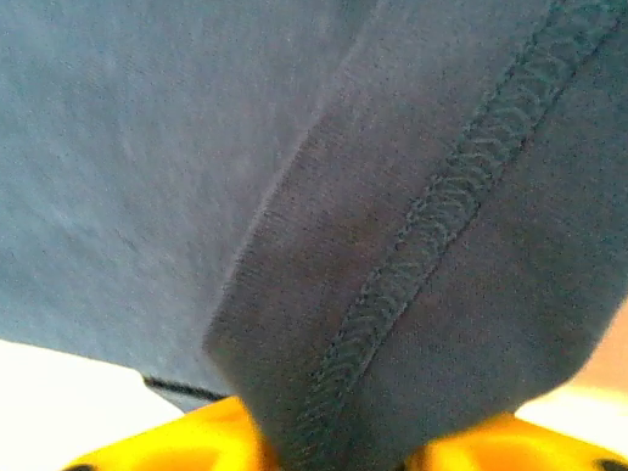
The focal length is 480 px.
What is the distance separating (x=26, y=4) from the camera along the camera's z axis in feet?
0.461

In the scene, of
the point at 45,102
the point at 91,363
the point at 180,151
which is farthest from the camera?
the point at 91,363

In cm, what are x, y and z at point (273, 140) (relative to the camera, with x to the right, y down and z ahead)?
(-1.0, -2.3, 11.5)

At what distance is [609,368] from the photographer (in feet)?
0.298

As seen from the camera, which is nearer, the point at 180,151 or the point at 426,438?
the point at 426,438

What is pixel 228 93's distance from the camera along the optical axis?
11.7cm

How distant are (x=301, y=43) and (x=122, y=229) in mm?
84

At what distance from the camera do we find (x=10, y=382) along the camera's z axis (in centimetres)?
23.6

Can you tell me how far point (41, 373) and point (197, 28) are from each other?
175mm

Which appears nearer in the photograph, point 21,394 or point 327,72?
point 327,72

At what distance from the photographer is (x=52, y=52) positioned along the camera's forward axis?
0.468ft

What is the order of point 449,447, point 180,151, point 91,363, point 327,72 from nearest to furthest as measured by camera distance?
point 449,447, point 327,72, point 180,151, point 91,363

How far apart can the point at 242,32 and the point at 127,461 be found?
9.0cm

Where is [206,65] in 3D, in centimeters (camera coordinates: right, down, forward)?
(-2.6, -4.2, 11.8)

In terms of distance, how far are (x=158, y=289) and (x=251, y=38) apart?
0.271ft

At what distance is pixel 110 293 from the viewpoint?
163mm

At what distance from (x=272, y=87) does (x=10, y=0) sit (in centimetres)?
9.2

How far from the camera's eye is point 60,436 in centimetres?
22.6

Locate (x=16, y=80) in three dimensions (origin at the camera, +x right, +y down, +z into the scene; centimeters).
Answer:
(-9.4, -4.9, 15.4)

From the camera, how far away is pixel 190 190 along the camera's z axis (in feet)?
0.435

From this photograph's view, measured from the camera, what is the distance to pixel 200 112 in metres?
0.123

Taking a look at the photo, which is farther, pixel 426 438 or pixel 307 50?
pixel 307 50

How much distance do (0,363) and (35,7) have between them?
17.4 centimetres
